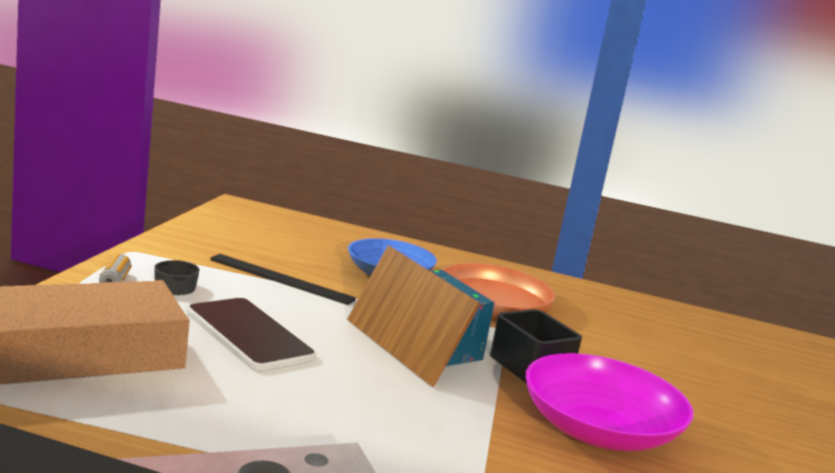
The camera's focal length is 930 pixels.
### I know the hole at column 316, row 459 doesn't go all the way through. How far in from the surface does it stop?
0.2 inches

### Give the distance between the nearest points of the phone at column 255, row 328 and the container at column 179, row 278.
1.4 inches

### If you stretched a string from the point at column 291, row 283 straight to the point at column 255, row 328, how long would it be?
5.8 inches

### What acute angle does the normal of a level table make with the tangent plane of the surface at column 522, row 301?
90 degrees

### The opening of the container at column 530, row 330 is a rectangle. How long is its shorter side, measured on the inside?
2.1 inches

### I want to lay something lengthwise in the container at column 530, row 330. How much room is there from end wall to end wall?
2.6 inches

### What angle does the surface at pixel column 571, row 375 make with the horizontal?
49 degrees

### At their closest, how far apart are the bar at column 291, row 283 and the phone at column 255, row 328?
3.2 inches

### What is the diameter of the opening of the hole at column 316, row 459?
0.7 inches

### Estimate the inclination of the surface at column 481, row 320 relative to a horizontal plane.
90 degrees

